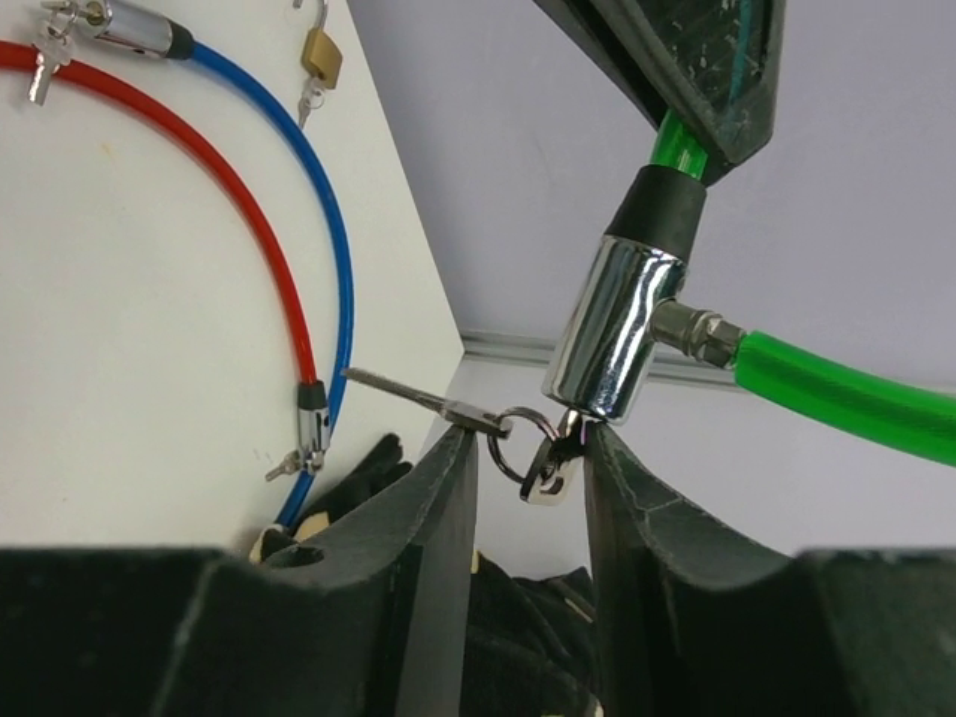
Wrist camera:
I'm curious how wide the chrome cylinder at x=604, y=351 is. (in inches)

0.8 inches.

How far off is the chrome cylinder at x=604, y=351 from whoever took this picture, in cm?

14.1 centimeters.

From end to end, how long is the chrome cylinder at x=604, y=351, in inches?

1.5 inches.

